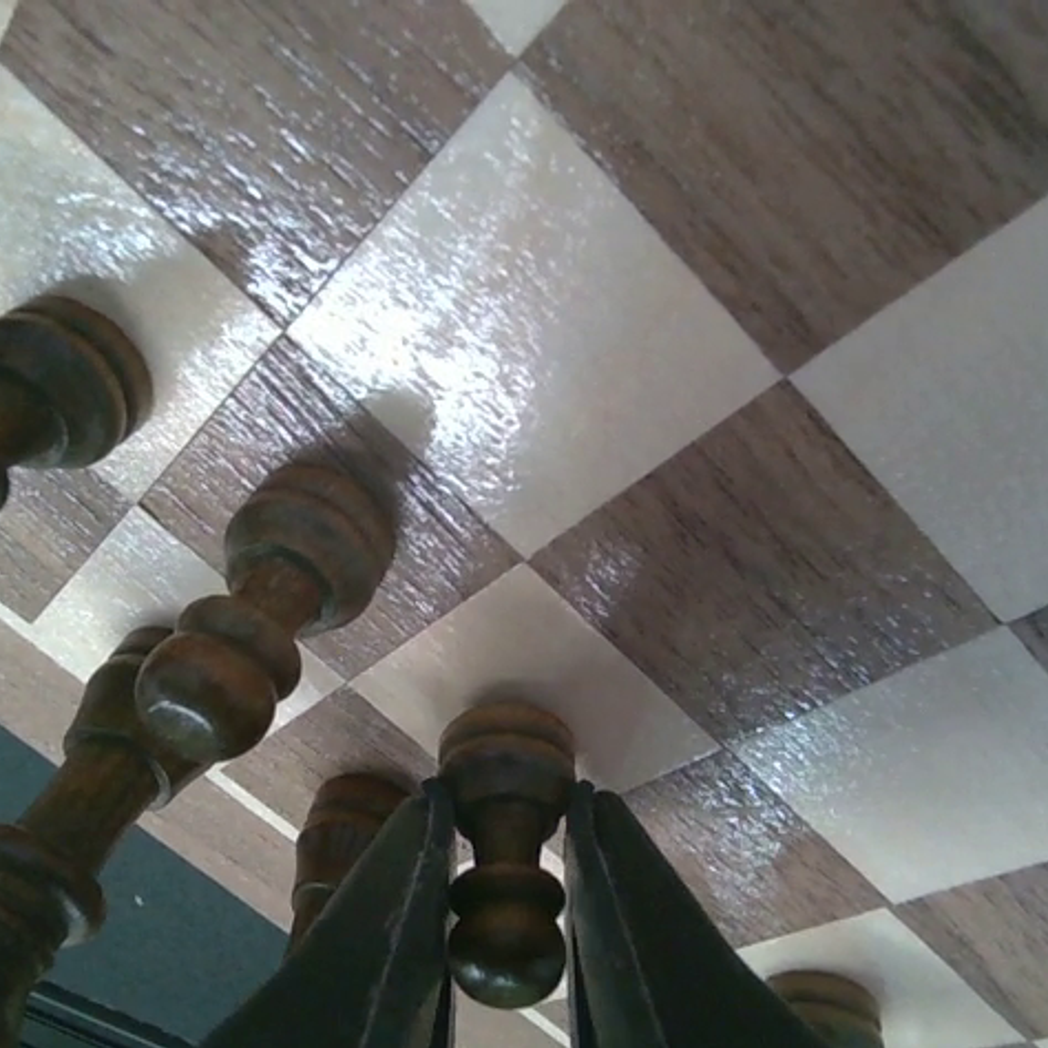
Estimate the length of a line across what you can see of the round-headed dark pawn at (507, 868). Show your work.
Real size ~ 2.9 cm
Endpoints: (507, 704), (507, 1007)
Size in the image = 1007 - 704 = 303 px
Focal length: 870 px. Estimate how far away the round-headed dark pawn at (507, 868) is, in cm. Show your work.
Distance from the camera = focal length * real size / size in the image = 870 * 2.9 / 303 = 8.3 cm
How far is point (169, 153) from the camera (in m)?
0.069
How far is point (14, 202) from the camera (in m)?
0.075
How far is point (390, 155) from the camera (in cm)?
6.5
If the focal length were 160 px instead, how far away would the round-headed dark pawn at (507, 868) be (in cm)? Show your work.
Distance from the camera = focal length * real size / size in the image = 160 * 2.9 / 303 = 1.5 cm
